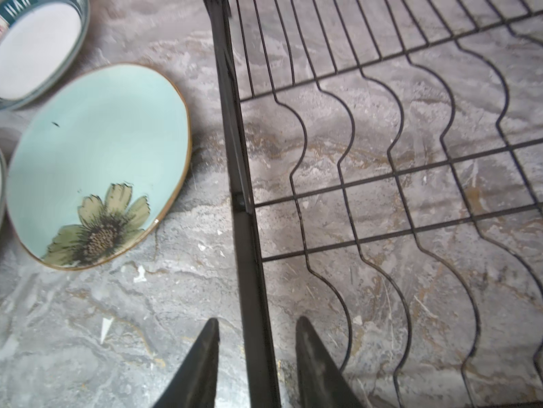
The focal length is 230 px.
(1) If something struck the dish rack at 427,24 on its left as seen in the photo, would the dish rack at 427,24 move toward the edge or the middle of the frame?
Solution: the edge
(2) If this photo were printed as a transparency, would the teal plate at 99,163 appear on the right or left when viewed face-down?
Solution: right
